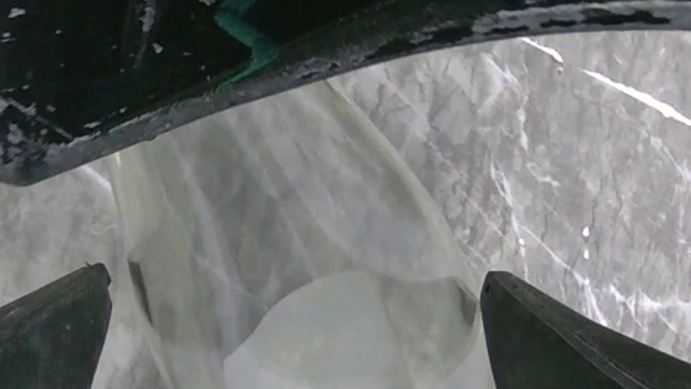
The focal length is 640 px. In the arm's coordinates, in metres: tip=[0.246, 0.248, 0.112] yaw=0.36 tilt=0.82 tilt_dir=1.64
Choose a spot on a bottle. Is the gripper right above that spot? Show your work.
Bottle: pixel (305, 282)
Spot straight below the gripper: (220, 230)
Offset right in the image ≈ 0.035 m
Offset up in the image ≈ -0.023 m
Image right, in the arm's axes = (cos(yaw), sin(yaw)) = (cos(0.36), sin(0.36)) = (0.936, 0.352)
Image up, in the arm's axes = (-sin(yaw), cos(yaw)) = (-0.352, 0.936)
Move = offset right × image right + offset up × image up = 0.035 × (0.936, 0.352) + (-0.023) × (-0.352, 0.936) = (0.041, -0.009) m
Goal = tip + move = (0.246, 0.248) + (0.041, -0.009) = (0.287, 0.239) m
Length of the move = √(0.041² + (-0.009)²) = 0.042 m
Lined up (within 0.02 m)? 0.042 ≥ 0.02, so no
